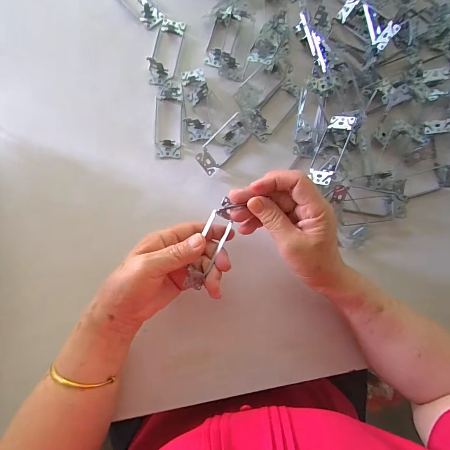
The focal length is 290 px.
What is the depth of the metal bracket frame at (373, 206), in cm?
40.2
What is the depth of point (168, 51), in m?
0.40
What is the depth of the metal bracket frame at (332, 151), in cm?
39.7
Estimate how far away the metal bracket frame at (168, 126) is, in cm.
40.2
